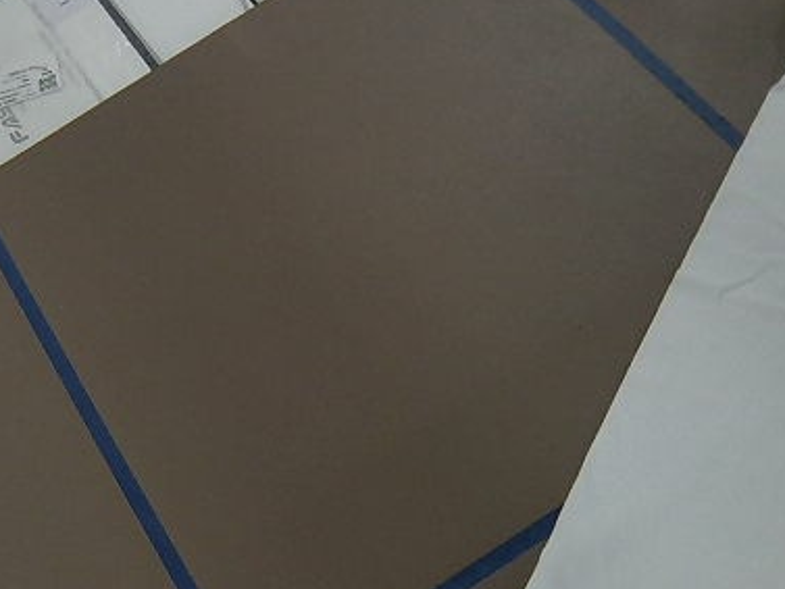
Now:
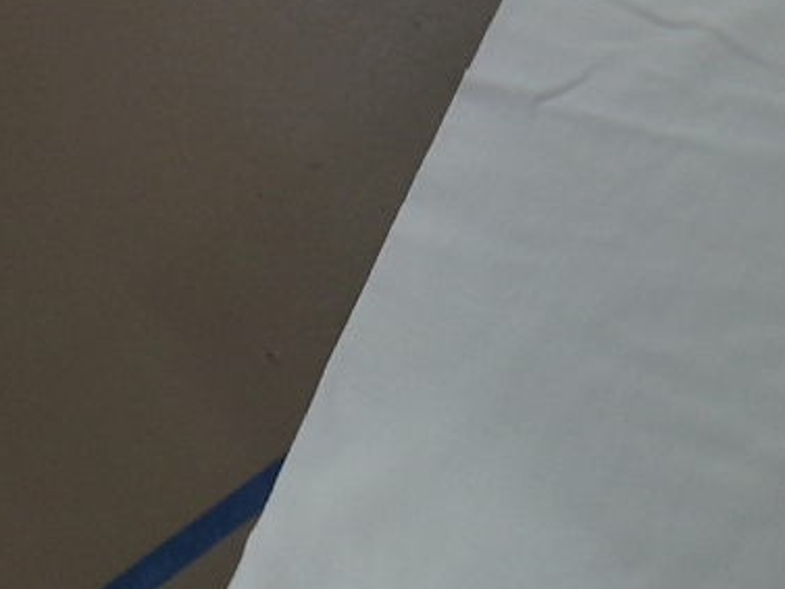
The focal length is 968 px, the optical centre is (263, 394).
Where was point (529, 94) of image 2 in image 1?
[719, 287]
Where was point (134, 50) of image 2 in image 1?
[464, 251]
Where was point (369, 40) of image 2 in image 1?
[615, 248]
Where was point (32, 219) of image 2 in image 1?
[405, 357]
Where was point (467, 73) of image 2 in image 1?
[677, 272]
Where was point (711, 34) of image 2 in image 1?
out of view
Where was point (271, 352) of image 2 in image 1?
[553, 444]
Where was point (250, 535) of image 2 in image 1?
[543, 550]
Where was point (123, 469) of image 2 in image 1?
[465, 508]
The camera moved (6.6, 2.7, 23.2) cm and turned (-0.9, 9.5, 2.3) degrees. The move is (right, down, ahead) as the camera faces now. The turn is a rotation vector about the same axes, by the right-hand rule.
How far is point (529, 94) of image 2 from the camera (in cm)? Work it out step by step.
Match in image 1: (719, 287)
Lens distortion: small
Corrected for the turn = (719, 287) rotated by (0.9, -9.5, -2.3) degrees = (532, 264)
Disparity in y = 264 − 94 = 170 px
Pixels from centre = 264 − 394 = -130 px
Depth = (focal length × move down − pixels from centre × move ahead) / disparity = (968 × 2.7 − (-130) × 23.2) / 170 = (2613.6 − (-3016)) / 170 = 5629.6 / 170 = 33.1 cm
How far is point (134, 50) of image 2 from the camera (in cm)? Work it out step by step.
Match in image 1: (464, 251)
Lens distortion: small
Corrected for the turn = (464, 251) rotated by (0.9, -9.5, -2.3) degrees = (295, 234)
Disparity in y = 234 − 50 = 184 px
Pixels from centre = 234 − 394 = -160 px
Depth = (focal length × move down − pixels from centre × move ahead) / disparity = (968 × 2.7 − (-160) × 23.2) / 184 = (2613.6 − (-3712)) / 184 = 6325.6 / 184 = 34.4 cm
